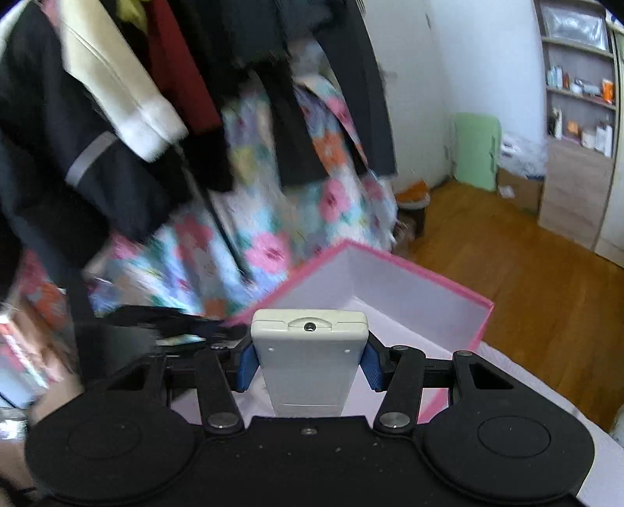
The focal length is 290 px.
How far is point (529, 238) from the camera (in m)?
1.41
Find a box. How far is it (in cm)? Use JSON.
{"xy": [516, 189], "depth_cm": 156.5}
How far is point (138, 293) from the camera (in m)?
0.81
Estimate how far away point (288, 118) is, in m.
0.83
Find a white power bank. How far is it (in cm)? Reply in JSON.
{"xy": [308, 351], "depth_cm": 11.3}
